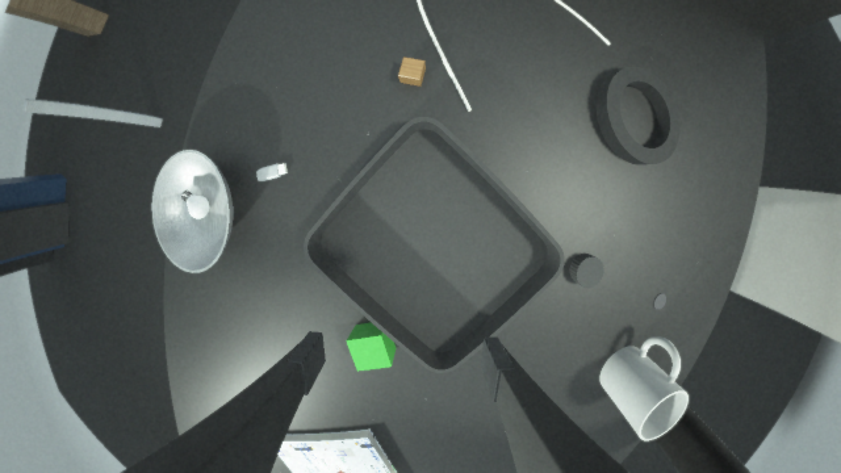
**Question:** In this image, how far are the gripper's fingertips from the tray at x=432, y=247, in mm? Answer in JSON.
**Answer:** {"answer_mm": 177}

**Question:** Where is the bowl at x=175, y=220 vertically relative to where my hand is pointing, in the wrist camera image, in mm? Answer in JSON. Count up as positive.
**Answer:** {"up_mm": 48}

**Question:** Before approaching the block at x=411, y=71, how far must I move horizontally and vertically to be lined up, in mm? Answer in JSON. Use signs: + is right and up.
**Answer:** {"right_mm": 1, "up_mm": 186}

**Question:** Work out how much the end effector should move sideways and vertically to point at the plug at x=271, y=172. Measure in mm. Answer in JSON. Positive means right and up.
**Answer:** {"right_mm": -150, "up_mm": 95}

**Question:** Compute the lateral displacement of the bulb at x=196, y=204 from the center of the fingertips. Measure in mm. Answer in JSON. Count right as positive.
**Answer:** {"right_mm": -248}

